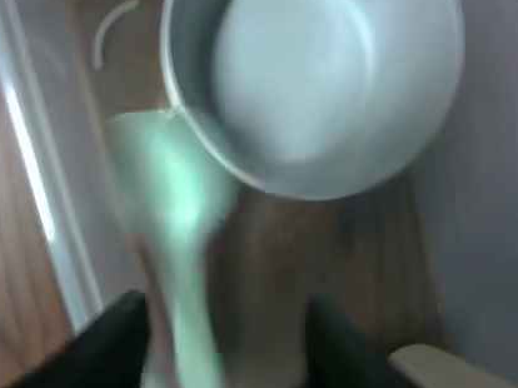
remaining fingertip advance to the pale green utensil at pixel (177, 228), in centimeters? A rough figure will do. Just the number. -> 11
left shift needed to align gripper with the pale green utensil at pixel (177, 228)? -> yes
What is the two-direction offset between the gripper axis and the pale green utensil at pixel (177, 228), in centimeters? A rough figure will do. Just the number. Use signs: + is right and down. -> -2, 4
